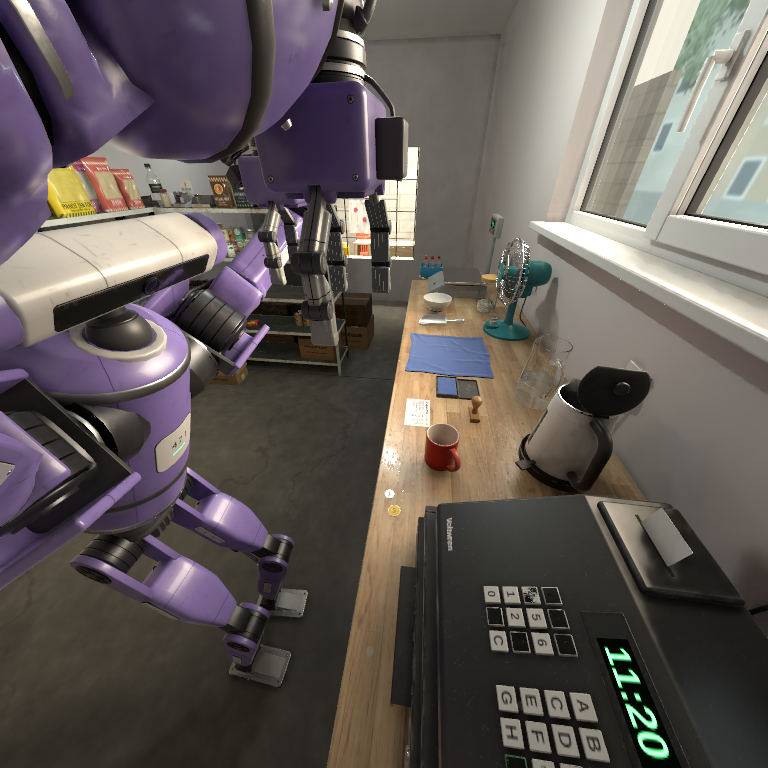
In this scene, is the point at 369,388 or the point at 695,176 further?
the point at 369,388

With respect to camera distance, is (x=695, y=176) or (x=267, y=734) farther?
(x=267, y=734)

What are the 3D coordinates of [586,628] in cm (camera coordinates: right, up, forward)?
(23.3, -28.1, 34.0)

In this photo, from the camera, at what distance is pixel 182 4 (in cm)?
7.9

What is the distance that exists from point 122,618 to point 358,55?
1923mm

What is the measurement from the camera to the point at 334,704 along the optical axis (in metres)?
1.038

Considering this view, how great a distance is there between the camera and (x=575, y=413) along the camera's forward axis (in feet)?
1.999

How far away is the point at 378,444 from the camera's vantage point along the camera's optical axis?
202.9cm

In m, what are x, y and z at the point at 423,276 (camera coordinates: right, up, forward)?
(0.492, 1.339, 3.680)

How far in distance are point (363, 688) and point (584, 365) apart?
3.310 feet

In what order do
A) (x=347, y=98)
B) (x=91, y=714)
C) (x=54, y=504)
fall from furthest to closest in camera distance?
(x=91, y=714)
(x=54, y=504)
(x=347, y=98)

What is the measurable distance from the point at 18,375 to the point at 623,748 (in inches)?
28.28

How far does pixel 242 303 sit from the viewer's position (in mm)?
603

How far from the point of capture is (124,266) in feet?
1.055

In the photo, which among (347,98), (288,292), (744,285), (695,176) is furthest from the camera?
(288,292)

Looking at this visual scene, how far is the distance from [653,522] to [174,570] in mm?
960

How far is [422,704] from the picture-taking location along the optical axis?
1.148 ft

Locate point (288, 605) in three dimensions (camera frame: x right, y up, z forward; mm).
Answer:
(-402, -932, 1243)

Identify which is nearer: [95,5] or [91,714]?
[95,5]

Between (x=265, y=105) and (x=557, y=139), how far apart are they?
1747mm

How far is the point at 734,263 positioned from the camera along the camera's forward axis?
0.585m

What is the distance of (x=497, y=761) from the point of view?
28.6 cm

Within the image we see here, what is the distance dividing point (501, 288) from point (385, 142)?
3.790ft
